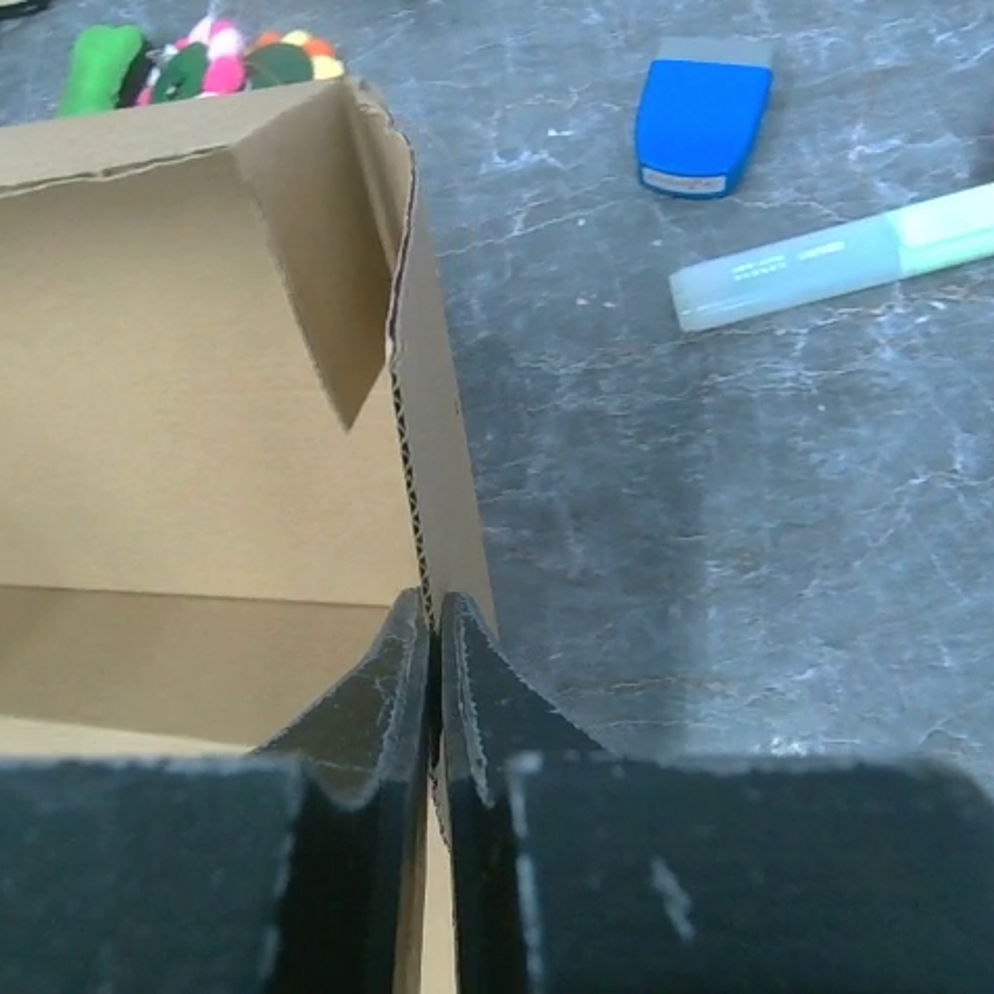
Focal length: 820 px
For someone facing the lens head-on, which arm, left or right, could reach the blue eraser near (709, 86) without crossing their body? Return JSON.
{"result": "left"}
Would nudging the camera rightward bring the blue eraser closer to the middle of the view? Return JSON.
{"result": "yes"}
